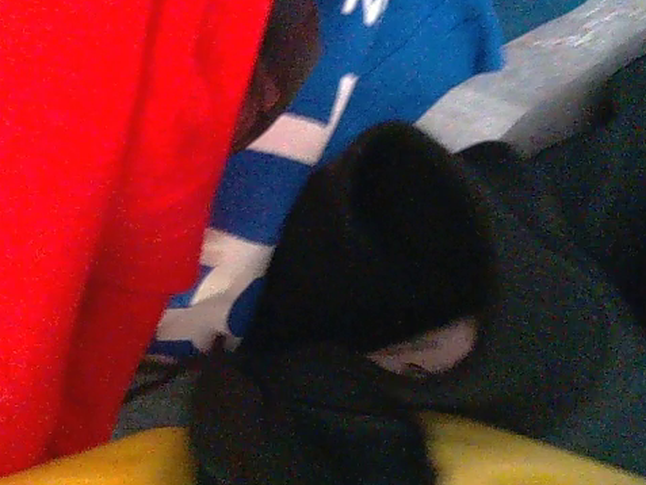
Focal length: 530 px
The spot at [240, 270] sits 99 mm from the camera.
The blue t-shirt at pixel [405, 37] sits 110 mm from the camera.
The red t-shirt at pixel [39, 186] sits 60 mm from the camera.
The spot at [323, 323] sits 106 mm from the camera.
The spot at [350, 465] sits 88 mm from the camera.
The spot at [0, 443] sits 70 mm from the camera.
